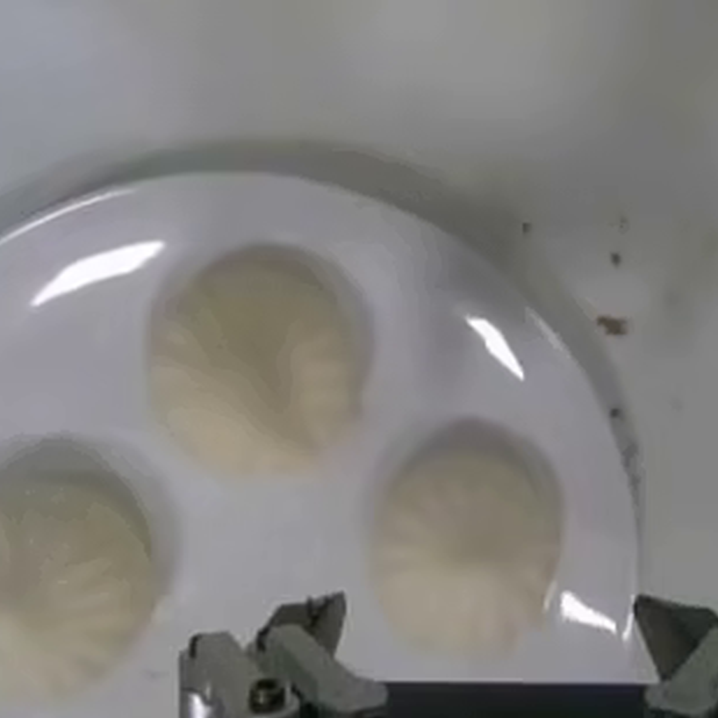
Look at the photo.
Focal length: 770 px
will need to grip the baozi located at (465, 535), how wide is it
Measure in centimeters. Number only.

8.0

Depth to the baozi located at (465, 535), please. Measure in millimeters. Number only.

324

